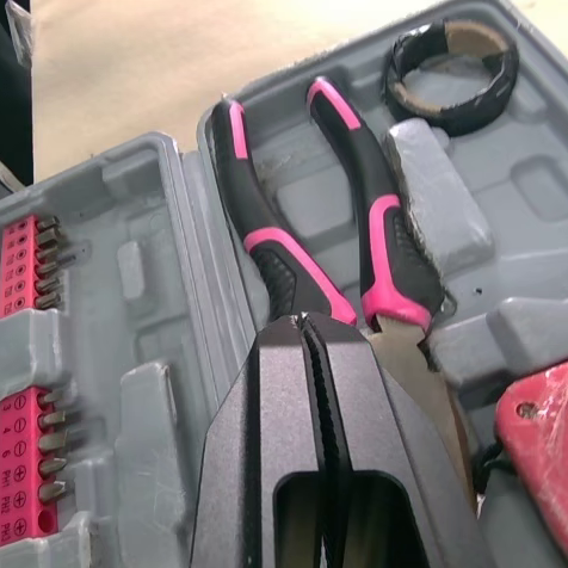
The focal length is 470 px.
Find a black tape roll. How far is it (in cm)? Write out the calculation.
Position in the image: (471, 38)
Endpoints: (387, 56), (511, 92)
Span in pixels = √((511 − 387)² + (92 − 56)²) = 129 px
True span ≈ 4.4 cm
Depth = focal length × true span ÷ span in pixels = 470 × 4.4 ÷ 129 = 16.0 cm
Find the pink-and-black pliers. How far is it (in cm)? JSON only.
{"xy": [402, 291], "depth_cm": 13.0}
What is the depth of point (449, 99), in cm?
16.5
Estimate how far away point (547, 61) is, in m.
0.15
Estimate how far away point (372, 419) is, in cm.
6.5
